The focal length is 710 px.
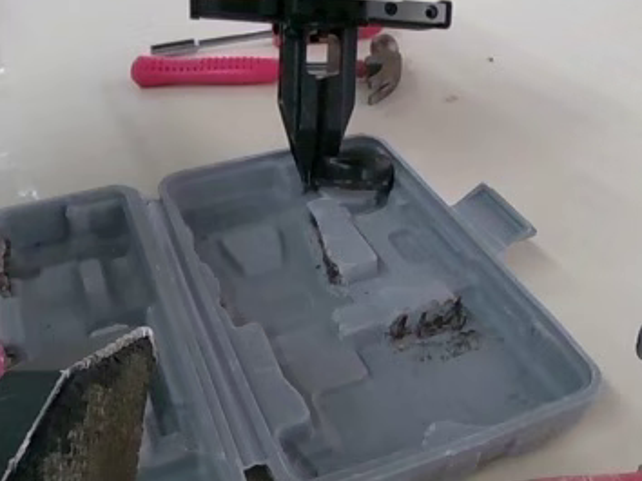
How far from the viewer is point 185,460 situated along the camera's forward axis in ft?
0.747

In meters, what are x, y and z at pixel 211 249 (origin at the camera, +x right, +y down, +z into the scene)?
(-0.051, 0.005, 0.334)

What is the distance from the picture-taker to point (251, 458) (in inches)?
8.74

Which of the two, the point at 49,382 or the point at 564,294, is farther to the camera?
the point at 564,294

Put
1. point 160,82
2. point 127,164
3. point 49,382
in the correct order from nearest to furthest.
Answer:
point 49,382, point 127,164, point 160,82

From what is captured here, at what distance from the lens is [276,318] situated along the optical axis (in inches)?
11.68

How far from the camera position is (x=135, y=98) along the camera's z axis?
47.9 cm

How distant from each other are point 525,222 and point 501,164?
4.06 inches

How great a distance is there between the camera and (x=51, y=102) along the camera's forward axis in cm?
48.2

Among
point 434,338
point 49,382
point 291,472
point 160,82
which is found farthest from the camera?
point 160,82

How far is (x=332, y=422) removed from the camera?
9.77 inches

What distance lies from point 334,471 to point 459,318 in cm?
9.0

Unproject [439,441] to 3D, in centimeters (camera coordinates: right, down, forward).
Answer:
(4.0, 6.7, 22.6)

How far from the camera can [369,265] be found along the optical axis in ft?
1.026

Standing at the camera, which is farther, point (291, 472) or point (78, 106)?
point (78, 106)

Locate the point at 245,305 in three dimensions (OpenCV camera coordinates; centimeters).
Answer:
(-3.2, 2.9, 30.5)

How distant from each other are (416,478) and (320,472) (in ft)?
0.105

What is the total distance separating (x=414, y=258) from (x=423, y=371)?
0.224 feet

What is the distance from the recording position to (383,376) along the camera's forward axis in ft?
0.872

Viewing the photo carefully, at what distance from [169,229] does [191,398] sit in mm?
99

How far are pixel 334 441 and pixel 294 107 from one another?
16.3 centimetres

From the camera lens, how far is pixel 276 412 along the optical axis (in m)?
0.241

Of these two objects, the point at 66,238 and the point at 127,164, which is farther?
the point at 127,164
